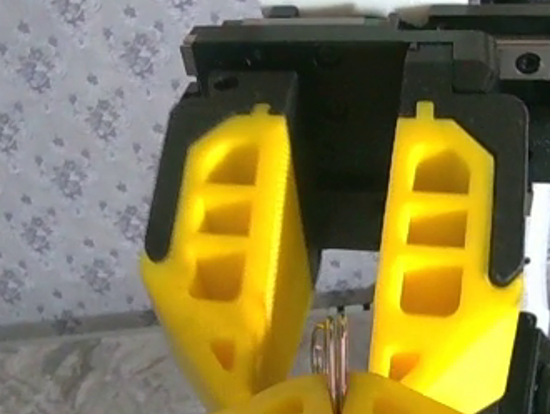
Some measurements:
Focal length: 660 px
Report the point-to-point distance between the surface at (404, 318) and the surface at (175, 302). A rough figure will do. 4 centimeters
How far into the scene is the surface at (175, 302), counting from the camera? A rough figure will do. 12 centimeters
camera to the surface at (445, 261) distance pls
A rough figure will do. 11 centimeters
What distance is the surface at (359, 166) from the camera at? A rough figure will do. 17 centimeters
